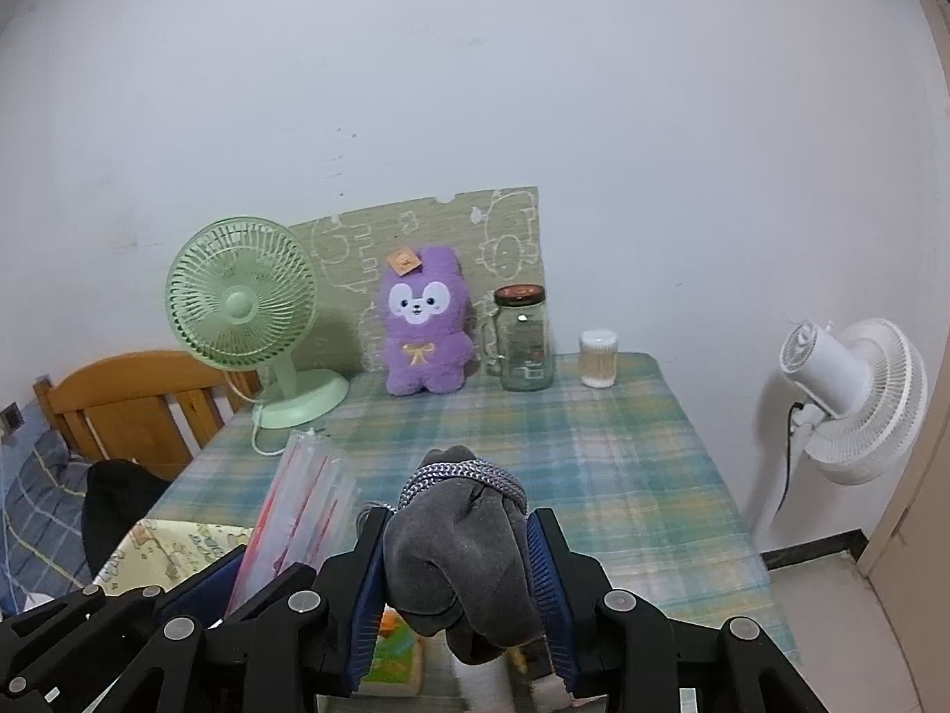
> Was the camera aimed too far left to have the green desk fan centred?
No.
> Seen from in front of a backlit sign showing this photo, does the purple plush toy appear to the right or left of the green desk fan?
Right.
